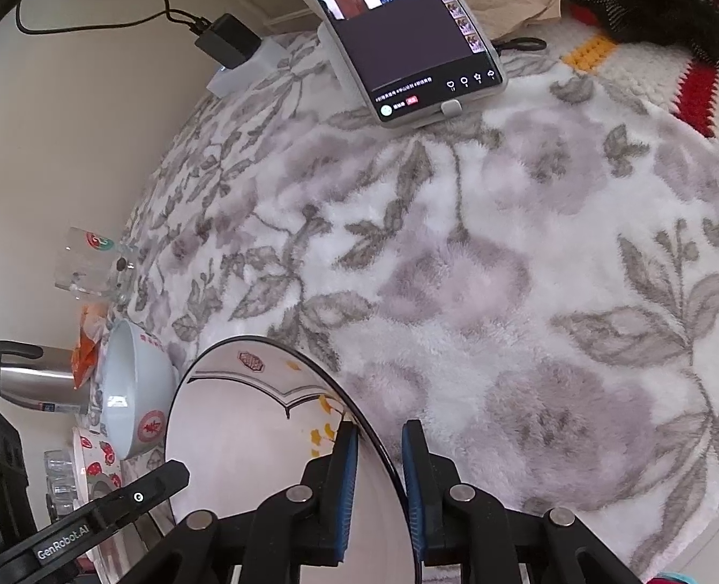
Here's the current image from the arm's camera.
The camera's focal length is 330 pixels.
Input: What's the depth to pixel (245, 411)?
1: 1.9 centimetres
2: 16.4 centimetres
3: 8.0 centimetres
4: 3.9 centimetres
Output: 2
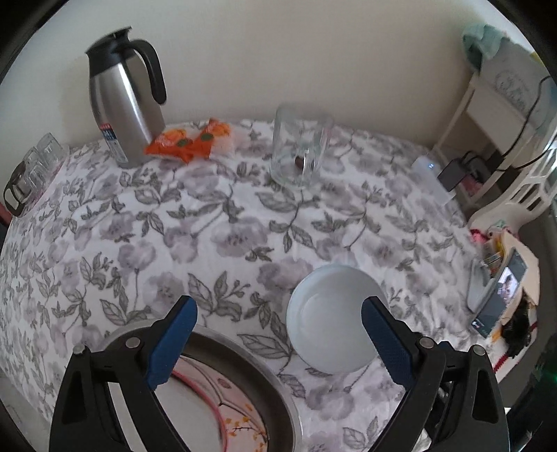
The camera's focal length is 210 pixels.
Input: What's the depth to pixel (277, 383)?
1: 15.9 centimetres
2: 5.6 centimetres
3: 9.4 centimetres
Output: 1
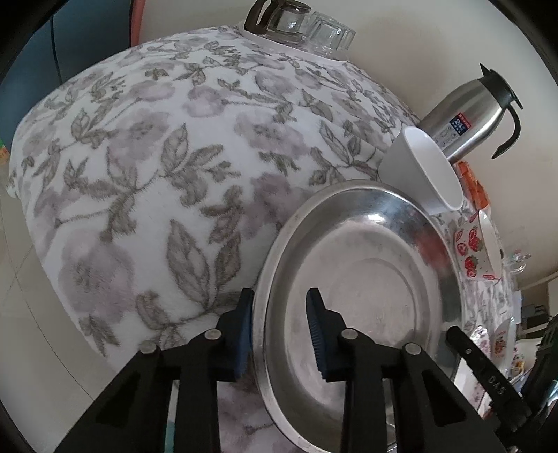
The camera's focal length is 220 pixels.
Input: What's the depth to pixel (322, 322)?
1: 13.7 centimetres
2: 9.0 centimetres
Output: 2
